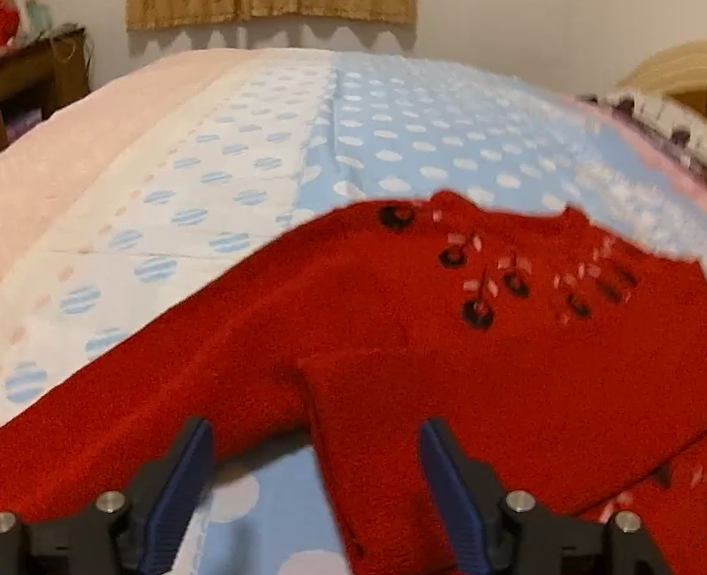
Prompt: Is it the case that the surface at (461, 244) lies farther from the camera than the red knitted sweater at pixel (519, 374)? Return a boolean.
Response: True

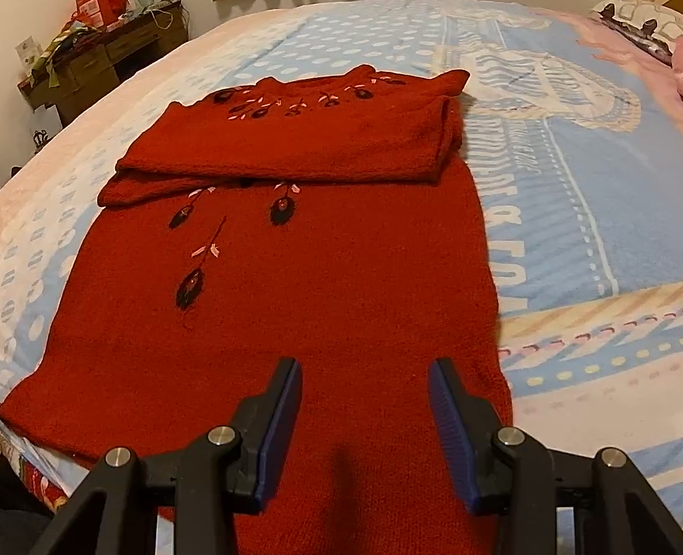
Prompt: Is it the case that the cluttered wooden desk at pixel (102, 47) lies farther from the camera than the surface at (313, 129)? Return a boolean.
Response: True

